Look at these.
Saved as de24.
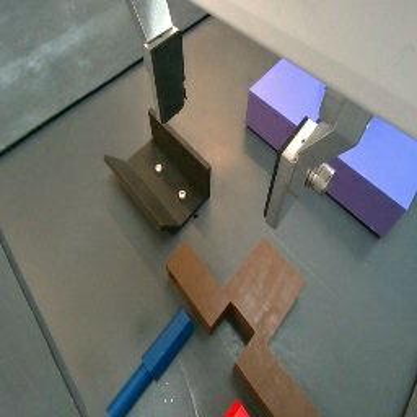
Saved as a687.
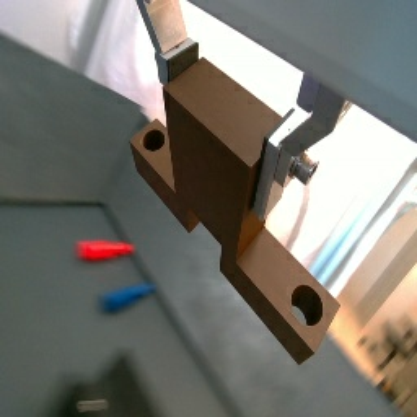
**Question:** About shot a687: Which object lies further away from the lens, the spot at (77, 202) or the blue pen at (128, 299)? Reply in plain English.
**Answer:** Between the spot at (77, 202) and the blue pen at (128, 299), the more distant from the lens is the spot at (77, 202).

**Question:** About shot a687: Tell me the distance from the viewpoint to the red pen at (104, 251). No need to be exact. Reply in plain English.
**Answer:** Measured from the camera, the red pen at (104, 251) is 18 in away.

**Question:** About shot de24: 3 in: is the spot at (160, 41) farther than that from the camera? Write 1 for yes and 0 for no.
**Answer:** 1

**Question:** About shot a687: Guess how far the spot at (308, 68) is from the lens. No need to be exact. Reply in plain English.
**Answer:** Judging by eye, the spot at (308, 68) is 3 in from the camera.

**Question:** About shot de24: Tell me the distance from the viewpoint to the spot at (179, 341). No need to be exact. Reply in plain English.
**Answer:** The spot at (179, 341) has a depth from the camera of 10 in.

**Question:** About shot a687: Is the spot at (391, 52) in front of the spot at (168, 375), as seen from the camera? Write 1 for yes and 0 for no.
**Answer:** 1

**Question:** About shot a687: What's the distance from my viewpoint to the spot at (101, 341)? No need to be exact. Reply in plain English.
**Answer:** From the lens, the spot at (101, 341) is about 14 in away.

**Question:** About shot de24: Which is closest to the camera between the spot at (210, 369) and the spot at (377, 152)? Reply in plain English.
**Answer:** Checking the spot at (210, 369) against the spot at (377, 152), the one with less depth is the spot at (210, 369).

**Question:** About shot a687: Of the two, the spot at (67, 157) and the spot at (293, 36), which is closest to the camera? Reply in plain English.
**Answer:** In the depth comparison of the spot at (67, 157) and the spot at (293, 36), the closer one is the spot at (293, 36).

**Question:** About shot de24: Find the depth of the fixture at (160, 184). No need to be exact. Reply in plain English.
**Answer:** The estimated depth of the fixture at (160, 184) from the camera is 14 in.

